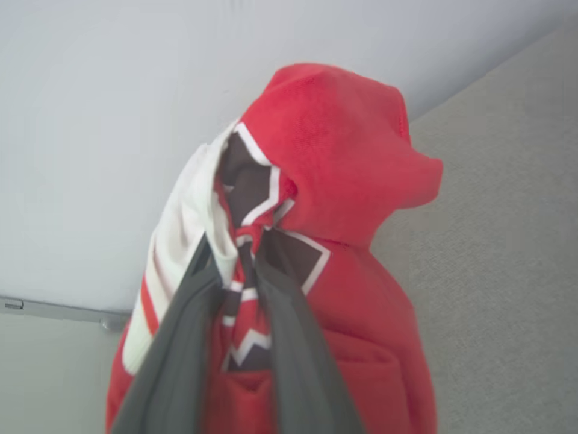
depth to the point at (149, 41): 0.33 m
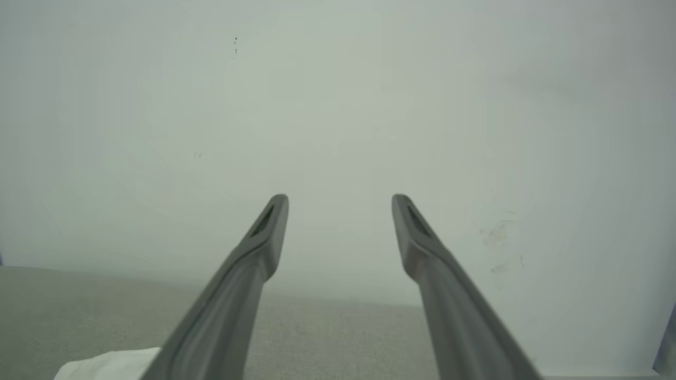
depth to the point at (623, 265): 0.63 m
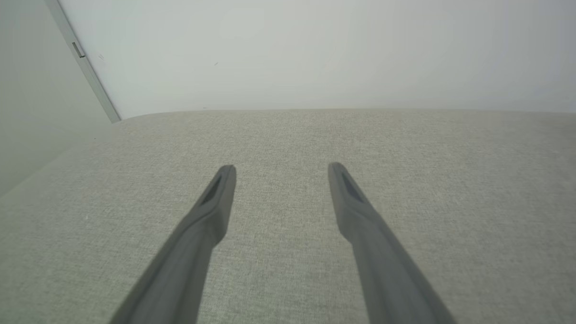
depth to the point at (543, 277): 0.14 m
